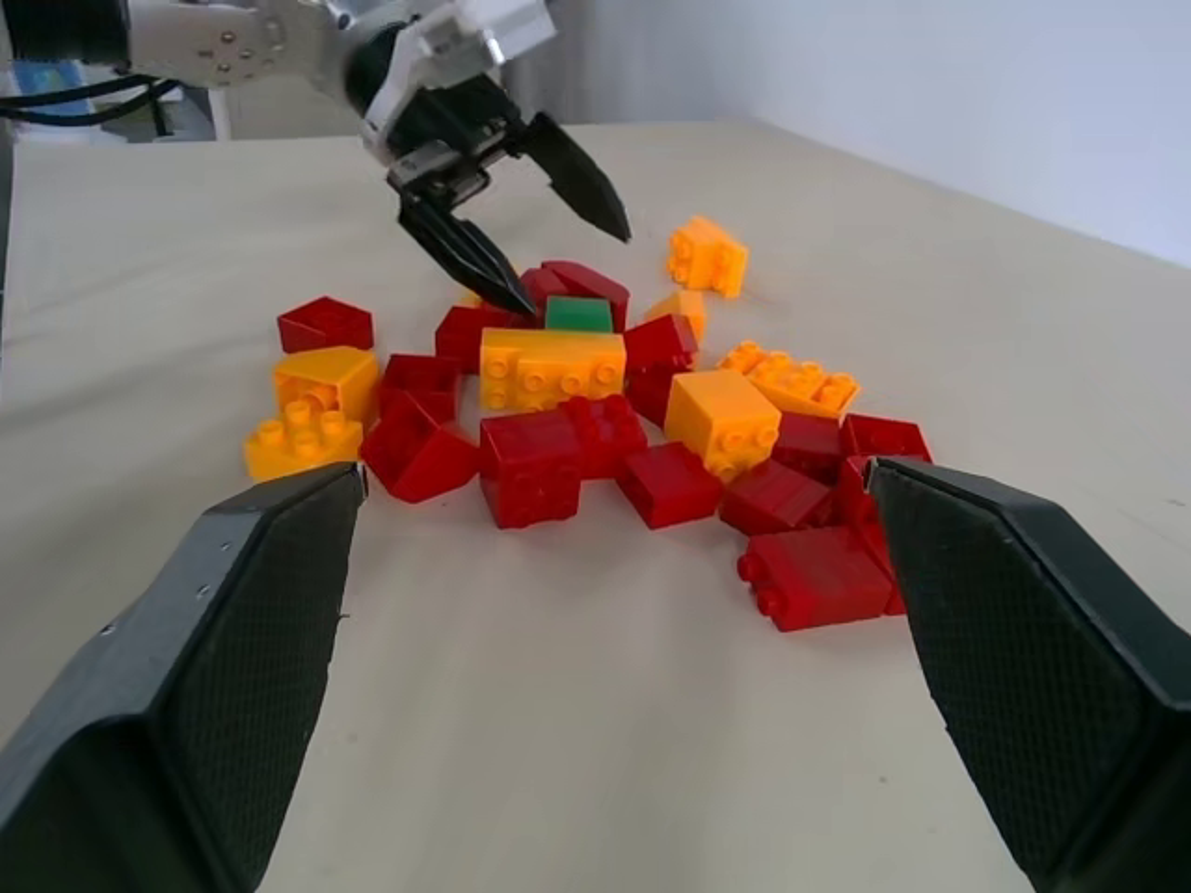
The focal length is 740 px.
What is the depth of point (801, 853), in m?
0.18
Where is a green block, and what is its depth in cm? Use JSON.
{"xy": [579, 315], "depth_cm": 34.9}
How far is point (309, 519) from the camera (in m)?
0.08
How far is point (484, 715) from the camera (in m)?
0.20
